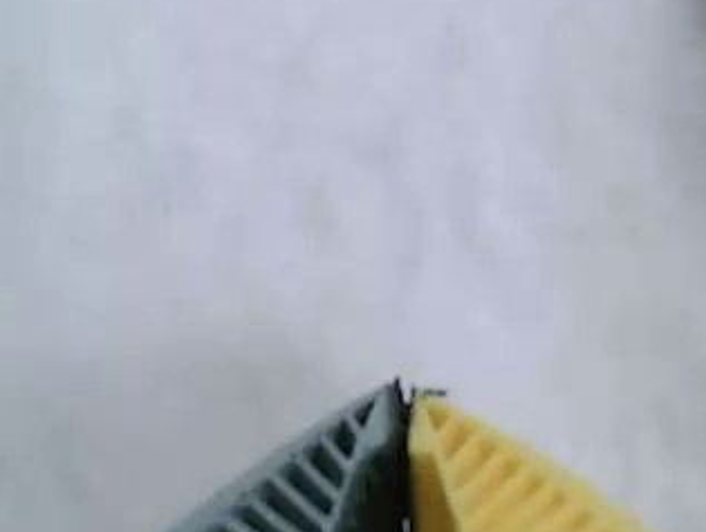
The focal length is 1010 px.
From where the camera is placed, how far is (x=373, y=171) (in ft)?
0.583

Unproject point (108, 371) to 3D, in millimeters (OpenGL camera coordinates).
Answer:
(-39, -17, -172)

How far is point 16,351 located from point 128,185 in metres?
0.033

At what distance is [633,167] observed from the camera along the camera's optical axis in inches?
6.80

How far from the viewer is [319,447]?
0.116 m

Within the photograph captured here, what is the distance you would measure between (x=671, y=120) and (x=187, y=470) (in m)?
0.101

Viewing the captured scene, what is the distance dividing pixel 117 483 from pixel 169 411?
0.013 meters

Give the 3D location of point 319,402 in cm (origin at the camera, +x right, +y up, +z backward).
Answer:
(-0.5, -2.2, -16.6)

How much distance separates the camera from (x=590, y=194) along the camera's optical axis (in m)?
0.172

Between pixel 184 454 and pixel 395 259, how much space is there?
0.151ft

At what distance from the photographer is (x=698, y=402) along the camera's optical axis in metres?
0.159

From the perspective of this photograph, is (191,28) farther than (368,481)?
Yes

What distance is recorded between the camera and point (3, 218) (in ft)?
0.598

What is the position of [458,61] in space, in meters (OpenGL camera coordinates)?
(0.019, 0.037, -0.183)

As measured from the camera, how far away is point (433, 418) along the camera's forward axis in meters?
0.123

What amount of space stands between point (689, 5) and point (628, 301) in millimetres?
59

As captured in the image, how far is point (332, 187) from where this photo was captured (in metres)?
0.178

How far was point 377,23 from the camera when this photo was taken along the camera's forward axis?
187mm

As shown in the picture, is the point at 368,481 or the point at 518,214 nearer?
the point at 368,481

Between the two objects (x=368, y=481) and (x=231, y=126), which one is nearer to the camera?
(x=368, y=481)
